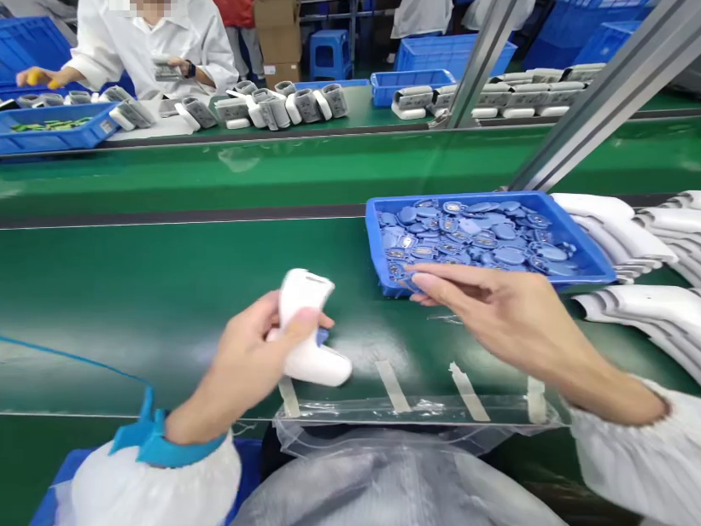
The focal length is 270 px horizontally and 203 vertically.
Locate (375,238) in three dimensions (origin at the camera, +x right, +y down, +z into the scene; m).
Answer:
(0.030, -0.041, 0.341)

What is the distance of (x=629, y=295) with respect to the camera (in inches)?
13.12

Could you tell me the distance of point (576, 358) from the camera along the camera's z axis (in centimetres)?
18.1

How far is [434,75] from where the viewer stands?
728 mm

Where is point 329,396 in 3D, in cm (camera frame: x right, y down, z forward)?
(-2.5, 19.2, 30.3)

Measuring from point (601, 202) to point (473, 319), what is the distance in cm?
34.5

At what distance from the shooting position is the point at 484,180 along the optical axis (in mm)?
1004

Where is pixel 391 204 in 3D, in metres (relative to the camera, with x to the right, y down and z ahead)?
(0.057, -0.112, 0.387)

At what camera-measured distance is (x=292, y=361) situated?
0.26 meters

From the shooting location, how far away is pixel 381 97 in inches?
26.63

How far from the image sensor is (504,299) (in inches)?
8.02

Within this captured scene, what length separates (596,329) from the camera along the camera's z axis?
371 millimetres

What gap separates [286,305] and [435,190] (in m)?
0.95

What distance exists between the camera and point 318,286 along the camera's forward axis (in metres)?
0.23

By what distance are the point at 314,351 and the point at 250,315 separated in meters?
0.08
